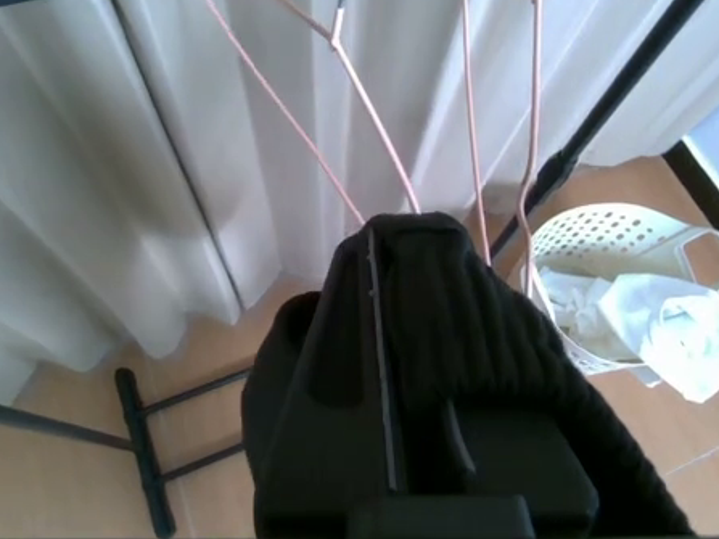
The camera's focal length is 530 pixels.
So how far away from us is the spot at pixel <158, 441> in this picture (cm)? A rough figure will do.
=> 124 centimetres.
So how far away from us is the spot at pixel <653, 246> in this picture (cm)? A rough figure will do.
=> 127 centimetres.
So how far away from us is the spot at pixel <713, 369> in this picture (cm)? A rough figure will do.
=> 106 centimetres.
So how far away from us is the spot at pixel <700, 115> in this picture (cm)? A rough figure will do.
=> 147 centimetres.
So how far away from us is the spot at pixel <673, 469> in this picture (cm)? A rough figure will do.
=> 132 centimetres.
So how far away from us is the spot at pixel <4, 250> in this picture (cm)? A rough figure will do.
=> 76 centimetres.
